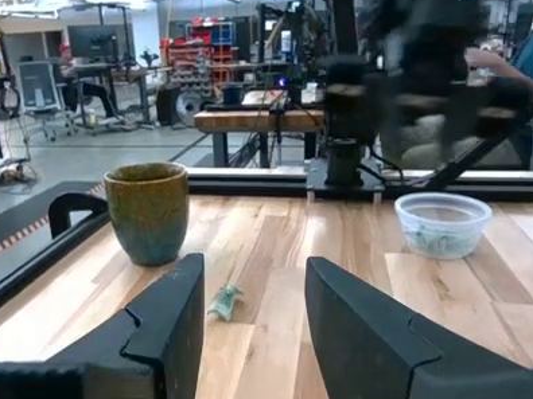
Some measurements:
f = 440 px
the brown opaque cup along-axis offset from the gripper tips (centimeters): 37.7
left/right shift for the brown opaque cup (centimeters; use signs: + is left): 9.9
